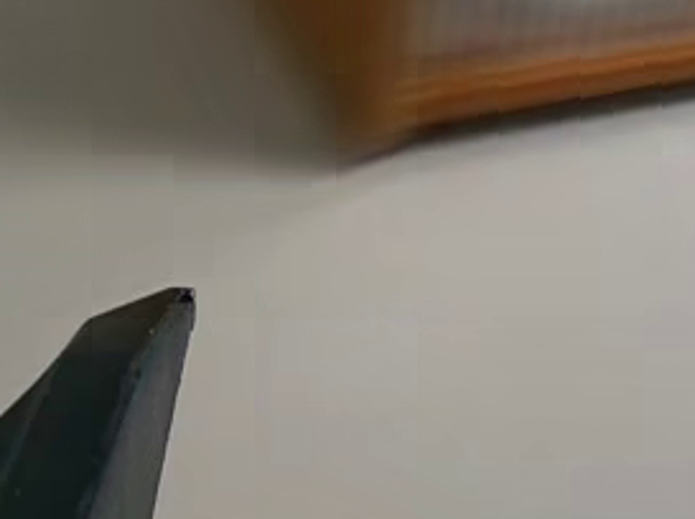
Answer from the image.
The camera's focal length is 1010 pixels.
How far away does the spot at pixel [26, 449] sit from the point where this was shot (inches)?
About 3.0 inches
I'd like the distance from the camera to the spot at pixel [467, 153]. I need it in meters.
About 0.230 meters
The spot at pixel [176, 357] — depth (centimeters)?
About 9.9 centimeters
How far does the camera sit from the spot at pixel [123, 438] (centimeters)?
About 7.9 centimeters
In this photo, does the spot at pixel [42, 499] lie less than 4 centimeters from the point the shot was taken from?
No
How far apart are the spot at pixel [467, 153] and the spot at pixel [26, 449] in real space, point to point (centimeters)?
About 16.7 centimeters
